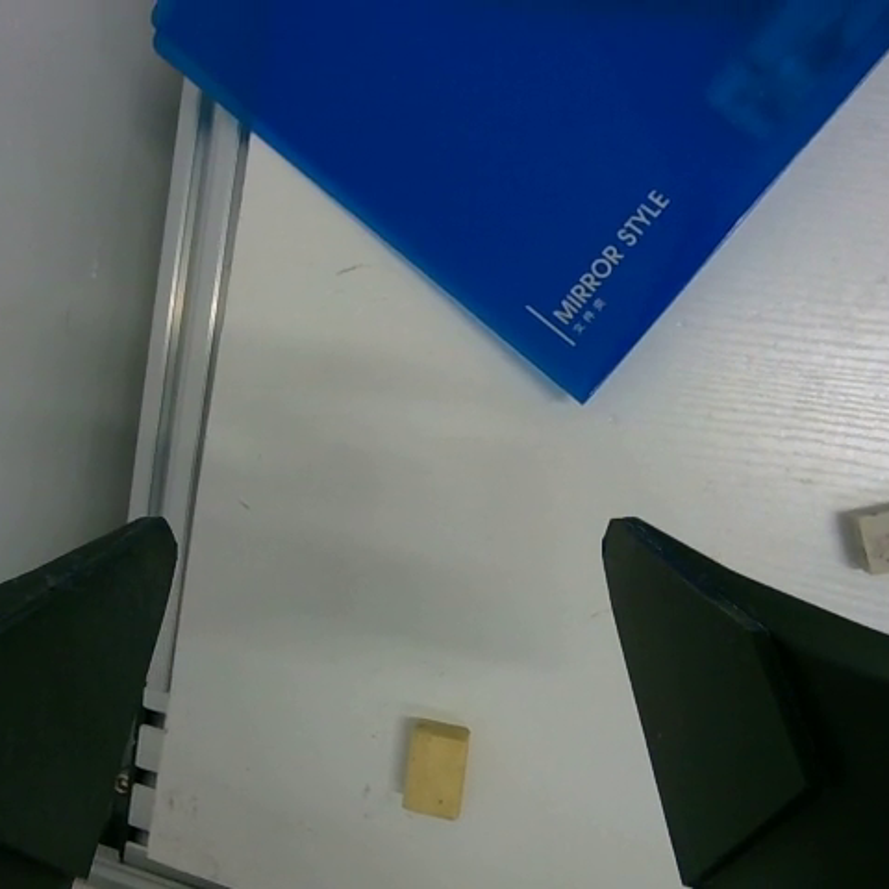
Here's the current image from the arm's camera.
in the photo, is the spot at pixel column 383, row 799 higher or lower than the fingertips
In the photo, the spot at pixel column 383, row 799 appears lower than the fingertips.

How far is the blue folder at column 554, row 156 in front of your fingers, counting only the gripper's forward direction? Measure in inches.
6.1 inches.

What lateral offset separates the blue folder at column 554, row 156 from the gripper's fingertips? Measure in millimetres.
It comes to 54 millimetres to the right.

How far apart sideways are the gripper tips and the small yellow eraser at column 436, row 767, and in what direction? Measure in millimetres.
Maybe 14 millimetres to the right.

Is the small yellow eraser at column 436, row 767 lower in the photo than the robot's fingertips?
Yes.

